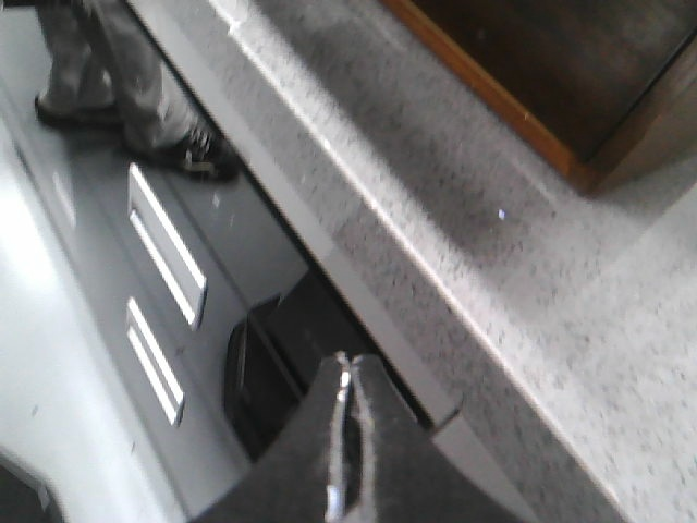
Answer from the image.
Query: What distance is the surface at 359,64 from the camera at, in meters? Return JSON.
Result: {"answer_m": 0.307}
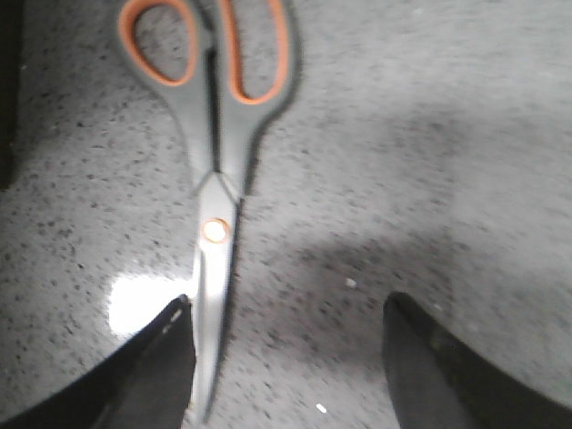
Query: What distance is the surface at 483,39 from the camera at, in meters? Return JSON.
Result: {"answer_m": 0.201}
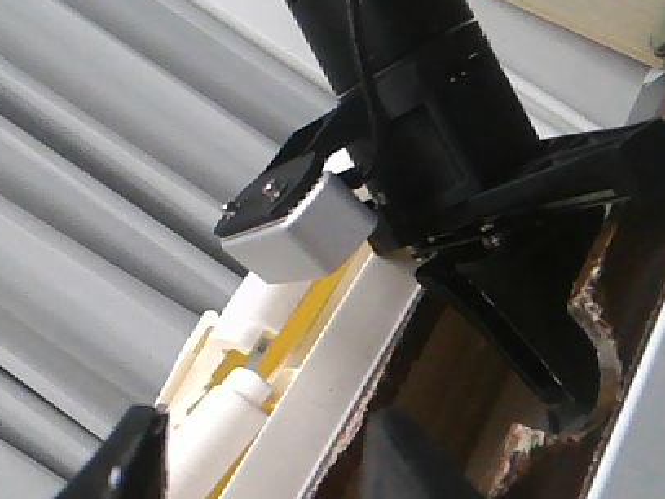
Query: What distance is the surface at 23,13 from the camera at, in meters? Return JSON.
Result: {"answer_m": 0.997}
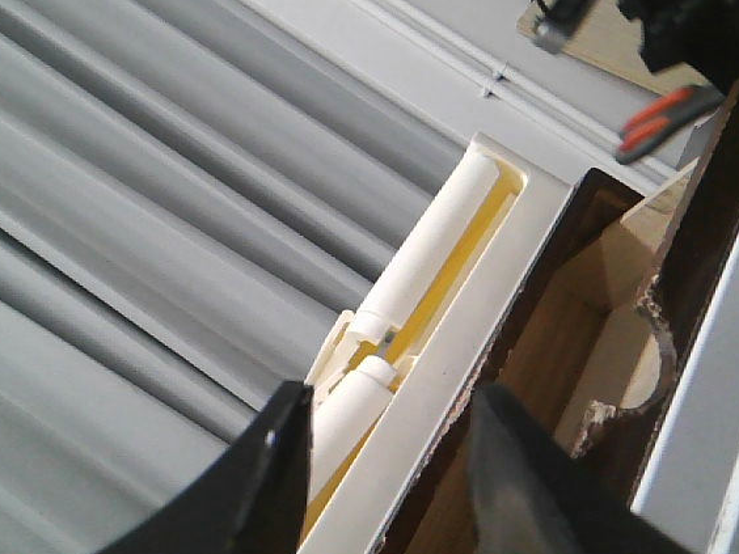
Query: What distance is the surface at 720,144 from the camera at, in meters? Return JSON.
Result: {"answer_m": 0.260}
